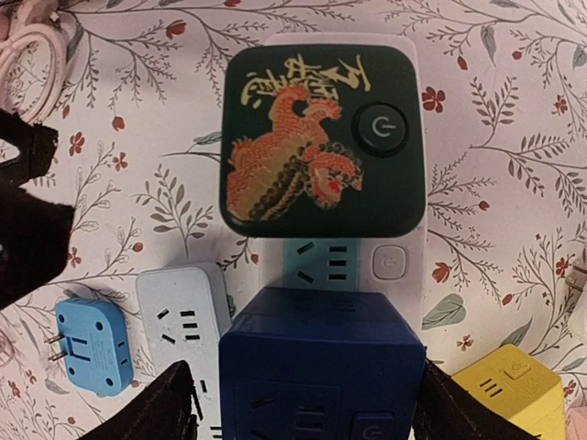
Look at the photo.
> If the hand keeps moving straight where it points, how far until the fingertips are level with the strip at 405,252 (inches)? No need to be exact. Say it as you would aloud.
two inches
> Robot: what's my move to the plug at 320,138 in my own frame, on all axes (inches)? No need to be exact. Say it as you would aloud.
right zero inches, then up three inches, then forward one inch
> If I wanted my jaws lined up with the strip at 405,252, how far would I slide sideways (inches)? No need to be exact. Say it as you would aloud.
right two inches
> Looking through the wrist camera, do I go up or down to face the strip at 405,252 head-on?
up
